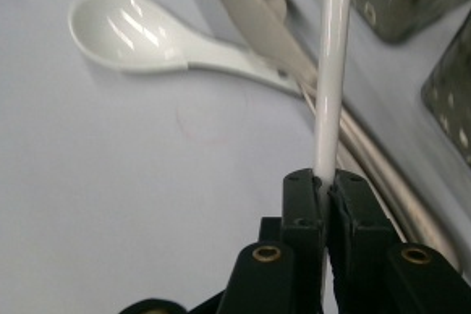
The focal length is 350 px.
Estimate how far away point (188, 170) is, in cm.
18.1
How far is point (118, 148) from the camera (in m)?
0.188
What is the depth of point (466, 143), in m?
0.157
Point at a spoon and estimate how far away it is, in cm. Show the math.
Position in the image: (130, 36)
Opposite edges: (70, 10), (286, 91)
Size in the image = √((286 - 70)² + (91 - 10)²) = 231 px
Real size ≈ 12.3 cm
Depth = focal length × real size / size in the image = 350 × 12.3 / 231 = 18.6 cm
